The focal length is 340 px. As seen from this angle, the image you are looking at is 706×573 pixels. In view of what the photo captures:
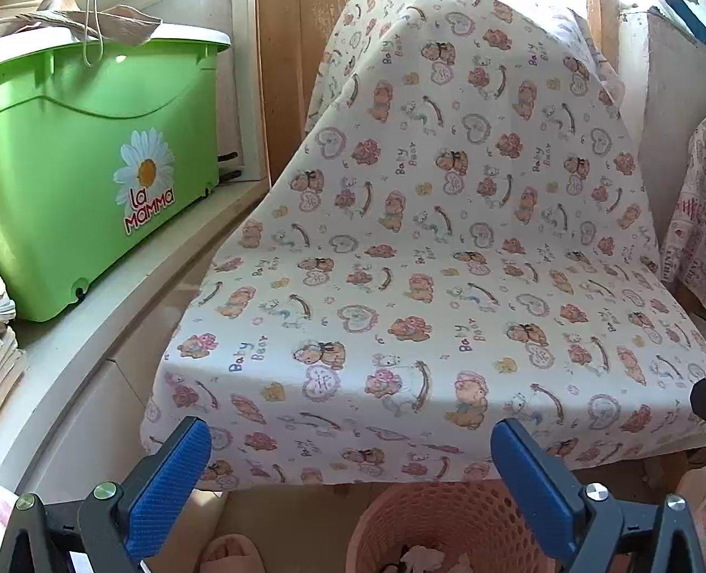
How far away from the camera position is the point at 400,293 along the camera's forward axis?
0.298 m

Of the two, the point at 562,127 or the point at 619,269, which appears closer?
the point at 562,127

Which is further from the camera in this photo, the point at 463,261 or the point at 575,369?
the point at 463,261

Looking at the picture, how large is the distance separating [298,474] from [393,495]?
0.118 m

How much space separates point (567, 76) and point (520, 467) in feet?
1.340

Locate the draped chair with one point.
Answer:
(434, 264)

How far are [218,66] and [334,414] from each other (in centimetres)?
55.3

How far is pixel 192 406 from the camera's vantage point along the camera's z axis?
0.246 metres

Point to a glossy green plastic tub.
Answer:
(72, 177)

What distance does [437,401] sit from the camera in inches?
7.82

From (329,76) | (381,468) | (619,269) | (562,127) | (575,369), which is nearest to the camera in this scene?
(575,369)

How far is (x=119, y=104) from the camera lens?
0.247 m

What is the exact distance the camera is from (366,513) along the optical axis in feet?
0.996

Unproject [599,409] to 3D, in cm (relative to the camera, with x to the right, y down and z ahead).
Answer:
(17.9, 8.3, 18.1)

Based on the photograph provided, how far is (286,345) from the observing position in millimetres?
241

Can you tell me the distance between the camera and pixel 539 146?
328 mm

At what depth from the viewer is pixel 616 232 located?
1.192 feet

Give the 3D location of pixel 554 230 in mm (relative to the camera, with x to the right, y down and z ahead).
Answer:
(262, -80, 379)

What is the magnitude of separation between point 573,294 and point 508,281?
0.076 m
